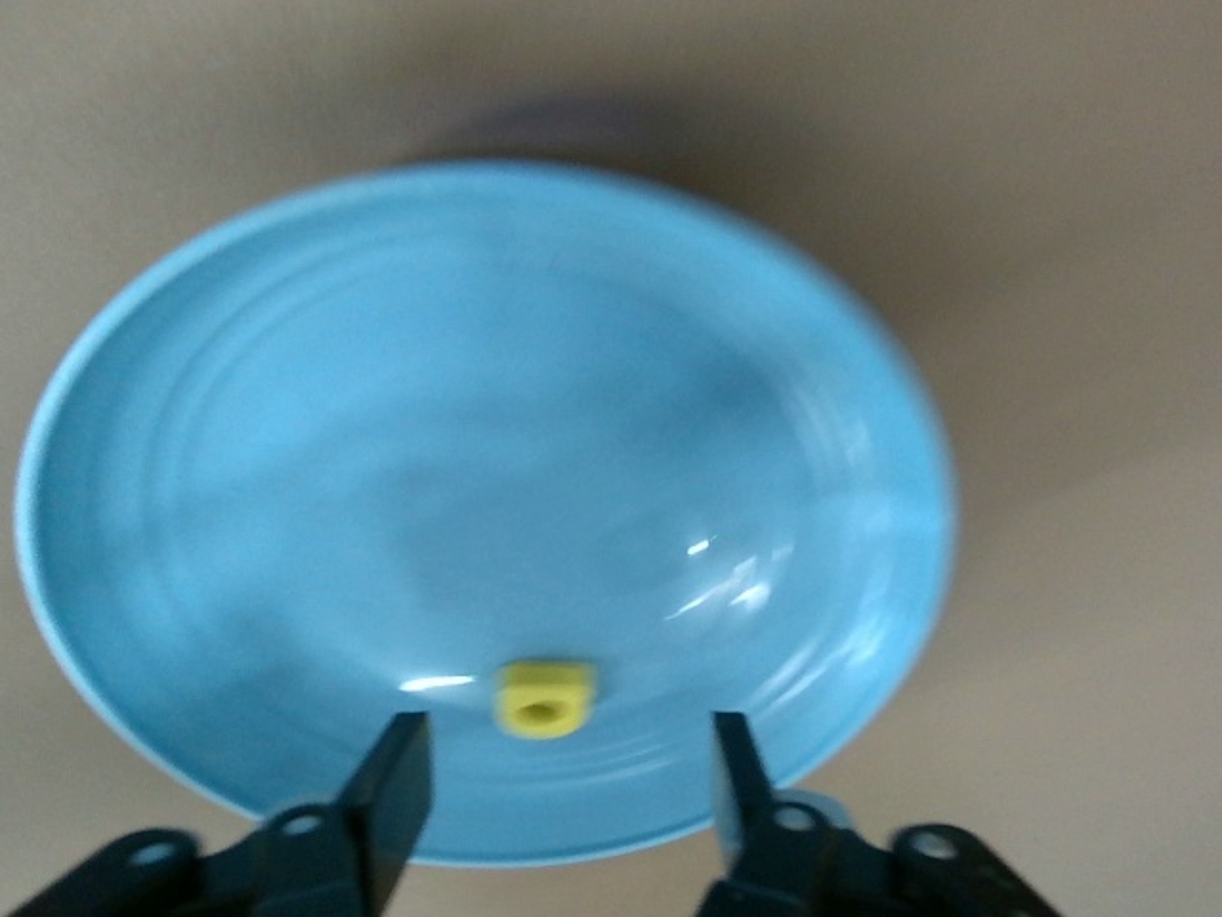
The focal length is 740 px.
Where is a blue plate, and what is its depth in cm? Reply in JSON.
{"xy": [289, 383], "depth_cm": 15.2}
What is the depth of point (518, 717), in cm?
20.6
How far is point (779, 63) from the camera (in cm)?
13.7
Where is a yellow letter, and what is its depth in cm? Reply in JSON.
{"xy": [545, 698], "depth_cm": 20.1}
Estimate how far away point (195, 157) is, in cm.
13.6
